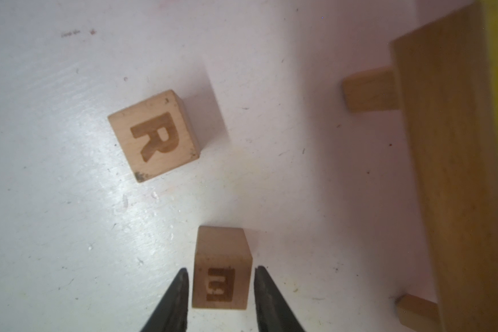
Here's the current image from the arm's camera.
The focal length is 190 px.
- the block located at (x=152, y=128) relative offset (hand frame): left: 3.2 cm, up: 6.6 cm, forward: 1.7 cm
